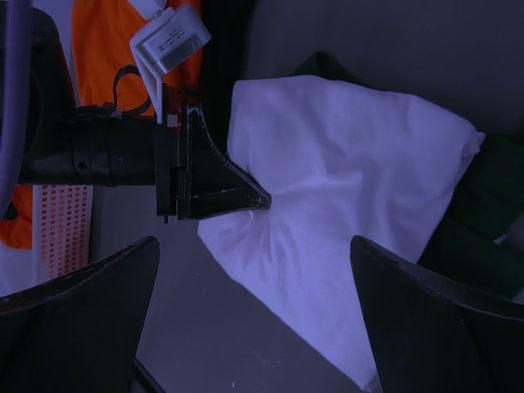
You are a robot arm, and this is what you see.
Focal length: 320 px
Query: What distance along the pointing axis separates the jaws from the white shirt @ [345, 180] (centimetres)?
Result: 8.2 centimeters
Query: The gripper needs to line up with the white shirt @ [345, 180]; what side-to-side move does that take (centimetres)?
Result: Right: 6.5 centimeters
